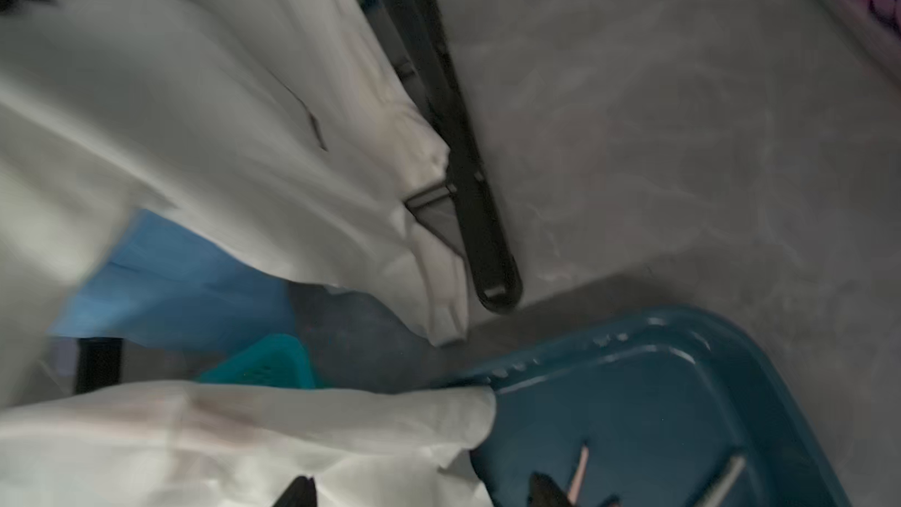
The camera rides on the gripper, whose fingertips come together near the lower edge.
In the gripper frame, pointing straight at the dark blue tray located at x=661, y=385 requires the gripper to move down.
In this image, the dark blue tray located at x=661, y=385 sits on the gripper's right.
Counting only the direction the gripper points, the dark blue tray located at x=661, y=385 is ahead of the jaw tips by 154 millimeters.
